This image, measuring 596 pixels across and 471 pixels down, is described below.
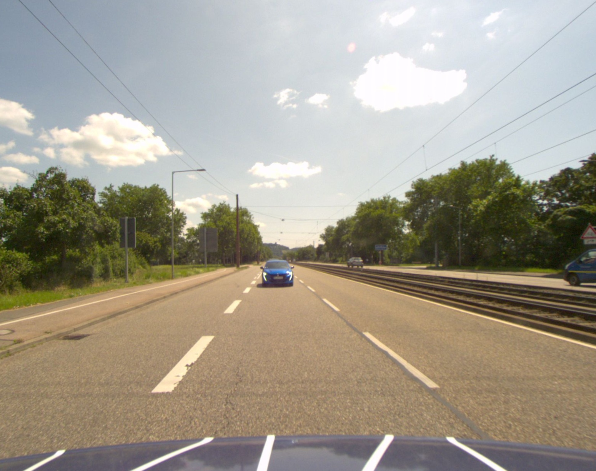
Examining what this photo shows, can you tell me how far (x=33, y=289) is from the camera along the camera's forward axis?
12797mm

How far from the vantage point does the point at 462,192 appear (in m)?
54.2

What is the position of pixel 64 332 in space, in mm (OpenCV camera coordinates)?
(-5420, 2236, 7509)

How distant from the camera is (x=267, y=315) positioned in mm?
10298

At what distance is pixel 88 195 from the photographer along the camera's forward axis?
16113 millimetres

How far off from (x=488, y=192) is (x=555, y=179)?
29.0ft

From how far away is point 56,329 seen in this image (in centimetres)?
775

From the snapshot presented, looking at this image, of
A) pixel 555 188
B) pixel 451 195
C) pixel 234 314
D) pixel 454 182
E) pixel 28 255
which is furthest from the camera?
pixel 451 195

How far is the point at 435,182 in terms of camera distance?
2259 inches

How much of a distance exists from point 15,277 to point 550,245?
44.6m

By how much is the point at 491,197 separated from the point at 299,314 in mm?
48215

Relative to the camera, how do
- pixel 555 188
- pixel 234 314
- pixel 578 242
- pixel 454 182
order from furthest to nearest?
pixel 454 182
pixel 555 188
pixel 578 242
pixel 234 314

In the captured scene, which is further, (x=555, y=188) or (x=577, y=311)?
(x=555, y=188)

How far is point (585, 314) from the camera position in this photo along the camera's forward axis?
9965 millimetres

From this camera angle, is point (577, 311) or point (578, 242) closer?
point (577, 311)

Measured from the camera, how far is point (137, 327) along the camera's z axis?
28.1 feet

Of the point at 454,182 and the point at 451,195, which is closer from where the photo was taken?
the point at 454,182

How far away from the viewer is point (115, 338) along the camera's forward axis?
742cm

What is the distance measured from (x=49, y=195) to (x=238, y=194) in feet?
136

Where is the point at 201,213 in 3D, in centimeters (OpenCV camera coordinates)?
(-1875, -394, 6594)

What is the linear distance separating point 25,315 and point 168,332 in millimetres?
4878

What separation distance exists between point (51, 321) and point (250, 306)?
5917 mm

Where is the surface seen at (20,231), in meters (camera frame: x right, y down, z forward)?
(-11.31, -0.16, 13.34)
